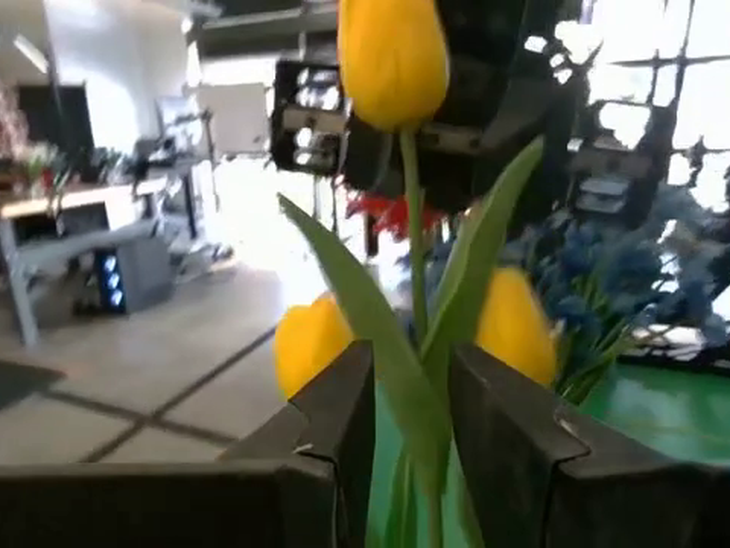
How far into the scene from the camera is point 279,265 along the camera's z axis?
4460mm

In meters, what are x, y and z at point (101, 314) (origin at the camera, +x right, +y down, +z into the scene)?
(-1.866, 0.285, 3.466)

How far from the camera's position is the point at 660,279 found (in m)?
0.266

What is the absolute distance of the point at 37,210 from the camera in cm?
305.6

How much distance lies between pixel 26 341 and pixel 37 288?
550 millimetres

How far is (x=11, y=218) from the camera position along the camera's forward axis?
2.962 meters

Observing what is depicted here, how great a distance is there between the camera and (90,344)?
2988 millimetres

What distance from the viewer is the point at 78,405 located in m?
2.318

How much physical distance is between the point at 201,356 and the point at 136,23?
3.087 meters

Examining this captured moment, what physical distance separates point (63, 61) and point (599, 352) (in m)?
4.527

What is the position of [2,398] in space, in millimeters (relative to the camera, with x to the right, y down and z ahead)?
(-1796, 614, 2410)

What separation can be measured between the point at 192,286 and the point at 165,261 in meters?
0.393

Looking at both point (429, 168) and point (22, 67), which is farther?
point (22, 67)

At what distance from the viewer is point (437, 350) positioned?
152mm

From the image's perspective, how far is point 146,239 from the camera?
3.507 meters

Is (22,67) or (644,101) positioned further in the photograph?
(22,67)

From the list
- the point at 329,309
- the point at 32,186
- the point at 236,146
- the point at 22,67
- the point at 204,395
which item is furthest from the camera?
the point at 236,146
